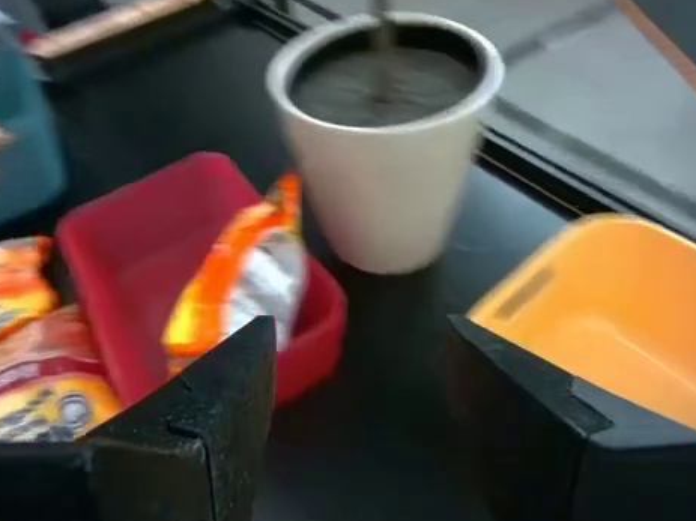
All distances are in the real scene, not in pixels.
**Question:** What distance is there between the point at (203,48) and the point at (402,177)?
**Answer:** 467 millimeters

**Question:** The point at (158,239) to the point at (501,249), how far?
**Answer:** 259 millimeters

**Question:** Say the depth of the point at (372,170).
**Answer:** 267 millimeters

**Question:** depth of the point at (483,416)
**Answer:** 87 millimeters

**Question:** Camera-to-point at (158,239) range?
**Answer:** 373 millimeters

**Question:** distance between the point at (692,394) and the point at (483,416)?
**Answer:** 270 millimeters

